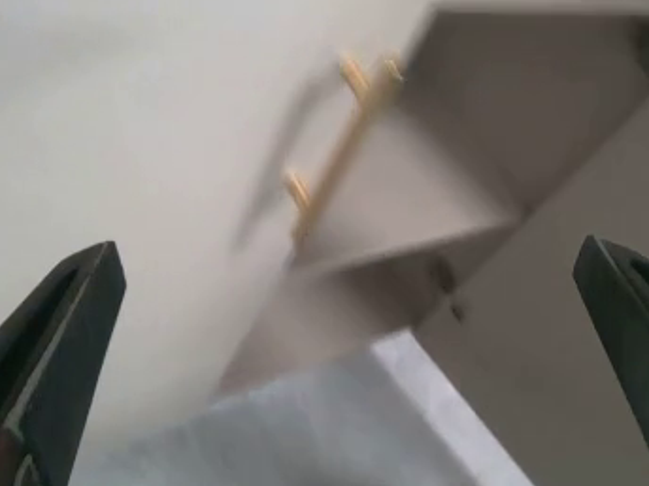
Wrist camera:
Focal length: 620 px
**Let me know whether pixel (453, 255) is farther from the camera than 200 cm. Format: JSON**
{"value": false}

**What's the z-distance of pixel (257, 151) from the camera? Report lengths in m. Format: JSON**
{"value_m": 0.362}

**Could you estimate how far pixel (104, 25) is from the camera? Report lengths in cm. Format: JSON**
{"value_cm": 24.3}

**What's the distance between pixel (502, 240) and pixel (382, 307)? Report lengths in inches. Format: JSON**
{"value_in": 9.3}

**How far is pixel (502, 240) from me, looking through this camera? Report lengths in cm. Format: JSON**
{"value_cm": 83.4}

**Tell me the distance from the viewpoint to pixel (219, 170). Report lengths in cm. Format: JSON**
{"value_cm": 35.9}

